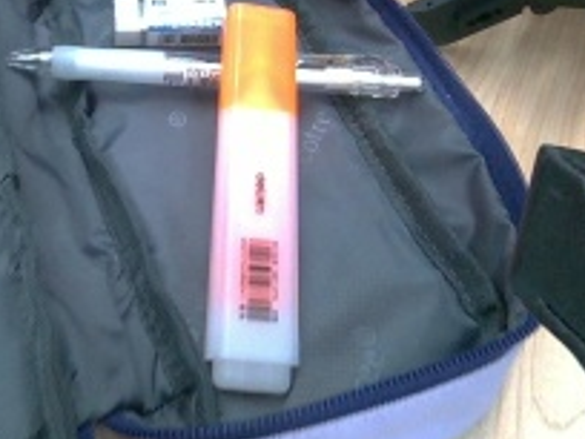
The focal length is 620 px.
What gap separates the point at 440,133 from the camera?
22.8 cm

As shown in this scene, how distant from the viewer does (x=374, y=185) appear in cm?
21.9

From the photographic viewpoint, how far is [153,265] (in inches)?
7.41

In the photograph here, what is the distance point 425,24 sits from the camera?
0.848 feet

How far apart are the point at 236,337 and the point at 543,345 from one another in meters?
0.104

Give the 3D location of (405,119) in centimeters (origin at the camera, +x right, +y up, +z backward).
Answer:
(4.0, 3.7, -23.4)

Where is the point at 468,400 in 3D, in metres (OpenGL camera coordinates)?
(0.043, -0.045, -0.171)

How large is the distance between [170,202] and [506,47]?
171 millimetres

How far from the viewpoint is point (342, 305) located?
0.195 meters

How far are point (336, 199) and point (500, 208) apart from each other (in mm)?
49

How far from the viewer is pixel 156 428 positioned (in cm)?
14.6

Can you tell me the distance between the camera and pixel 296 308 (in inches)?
7.03

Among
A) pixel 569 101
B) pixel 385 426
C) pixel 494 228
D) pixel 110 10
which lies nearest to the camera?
pixel 385 426

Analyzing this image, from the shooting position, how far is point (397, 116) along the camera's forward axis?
235 mm

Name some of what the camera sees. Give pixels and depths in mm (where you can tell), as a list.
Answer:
- clear pen (213, 70)
- orange highlighter (256, 190): 183 mm
- small white eraser (170, 12): 227 mm

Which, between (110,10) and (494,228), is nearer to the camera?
(494,228)

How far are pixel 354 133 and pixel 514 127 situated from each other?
0.074 metres

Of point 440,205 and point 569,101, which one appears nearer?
point 440,205
